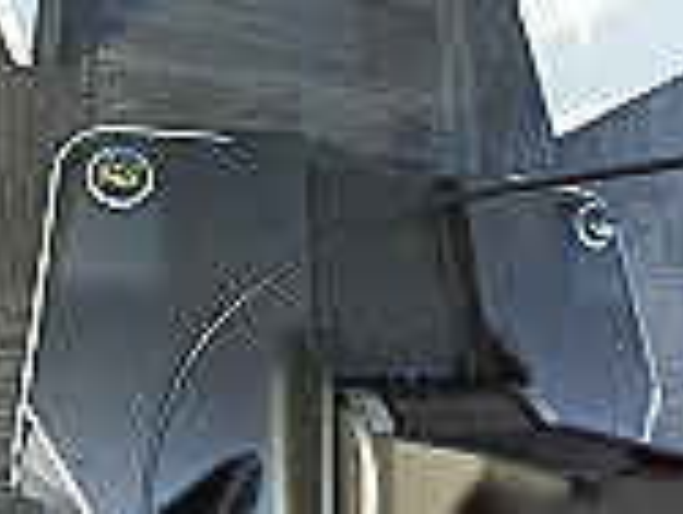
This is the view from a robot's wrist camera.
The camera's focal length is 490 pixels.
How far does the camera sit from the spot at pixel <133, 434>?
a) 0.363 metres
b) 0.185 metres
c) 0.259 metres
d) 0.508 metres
a)
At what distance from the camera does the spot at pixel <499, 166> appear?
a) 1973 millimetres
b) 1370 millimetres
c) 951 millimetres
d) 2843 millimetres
c)
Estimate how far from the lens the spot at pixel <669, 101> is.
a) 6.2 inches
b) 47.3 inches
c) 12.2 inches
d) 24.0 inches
b)
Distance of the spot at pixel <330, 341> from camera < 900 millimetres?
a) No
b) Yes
b)
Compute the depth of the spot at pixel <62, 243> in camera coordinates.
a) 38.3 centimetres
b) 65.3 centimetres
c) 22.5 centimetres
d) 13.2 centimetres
a)
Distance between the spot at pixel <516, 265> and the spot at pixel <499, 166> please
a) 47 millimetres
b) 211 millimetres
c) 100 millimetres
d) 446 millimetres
d)
